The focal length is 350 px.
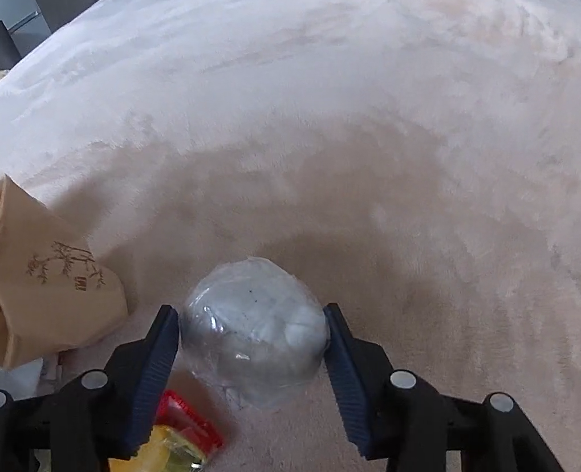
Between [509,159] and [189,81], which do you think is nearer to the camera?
[509,159]

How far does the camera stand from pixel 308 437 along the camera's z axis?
0.388 feet

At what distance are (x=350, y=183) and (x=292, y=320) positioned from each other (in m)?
0.110

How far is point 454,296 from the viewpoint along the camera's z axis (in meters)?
0.146

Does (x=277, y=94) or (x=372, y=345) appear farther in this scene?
(x=277, y=94)

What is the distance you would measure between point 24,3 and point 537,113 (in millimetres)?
2021

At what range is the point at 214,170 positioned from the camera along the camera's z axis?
0.209 meters

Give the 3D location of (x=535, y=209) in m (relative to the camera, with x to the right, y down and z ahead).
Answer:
(0.143, -0.014, 0.167)

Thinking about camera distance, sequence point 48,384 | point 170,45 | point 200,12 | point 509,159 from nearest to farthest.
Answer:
point 48,384, point 509,159, point 170,45, point 200,12

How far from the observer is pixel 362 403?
7.4cm

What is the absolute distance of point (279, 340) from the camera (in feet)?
0.321

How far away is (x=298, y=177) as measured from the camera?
0.649 ft

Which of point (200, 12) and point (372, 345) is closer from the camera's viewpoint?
point (372, 345)

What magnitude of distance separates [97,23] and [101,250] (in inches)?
23.23

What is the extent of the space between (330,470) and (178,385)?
0.237ft

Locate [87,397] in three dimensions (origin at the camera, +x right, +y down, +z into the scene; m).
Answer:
(-0.045, 0.038, 0.064)

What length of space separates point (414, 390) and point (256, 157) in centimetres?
16.9

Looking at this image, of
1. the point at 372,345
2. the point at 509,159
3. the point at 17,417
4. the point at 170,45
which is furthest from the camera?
the point at 170,45

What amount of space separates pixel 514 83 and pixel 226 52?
0.274 meters

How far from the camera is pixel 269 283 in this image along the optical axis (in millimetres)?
114

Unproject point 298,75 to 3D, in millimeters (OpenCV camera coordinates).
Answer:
(9, -131, 266)

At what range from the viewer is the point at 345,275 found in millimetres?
159

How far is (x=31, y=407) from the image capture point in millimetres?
60
